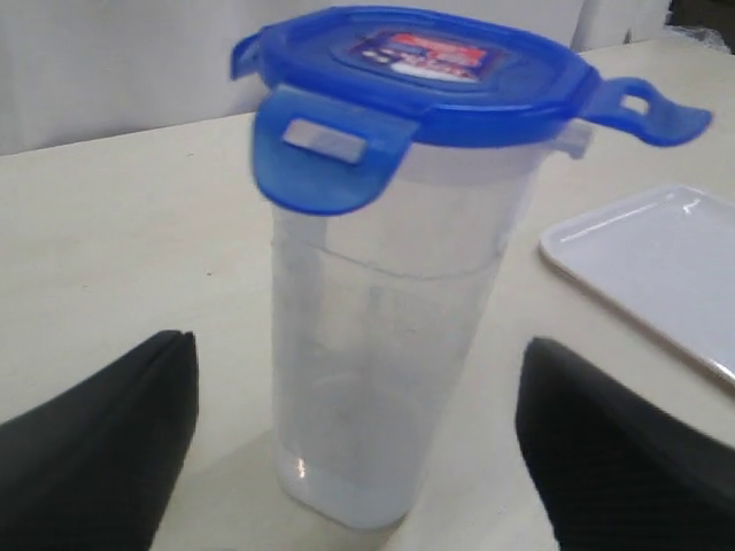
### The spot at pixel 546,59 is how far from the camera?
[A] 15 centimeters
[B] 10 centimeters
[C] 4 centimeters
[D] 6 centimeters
A

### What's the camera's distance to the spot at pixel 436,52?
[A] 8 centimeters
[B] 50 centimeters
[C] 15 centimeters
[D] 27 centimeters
C

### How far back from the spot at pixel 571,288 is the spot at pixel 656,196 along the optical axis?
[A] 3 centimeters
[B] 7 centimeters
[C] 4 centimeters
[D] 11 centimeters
D

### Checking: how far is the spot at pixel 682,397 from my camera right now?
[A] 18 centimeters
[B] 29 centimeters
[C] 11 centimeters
B

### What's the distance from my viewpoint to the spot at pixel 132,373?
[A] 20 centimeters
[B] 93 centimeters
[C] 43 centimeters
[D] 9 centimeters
D

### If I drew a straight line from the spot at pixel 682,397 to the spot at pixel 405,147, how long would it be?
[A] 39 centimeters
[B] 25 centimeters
B

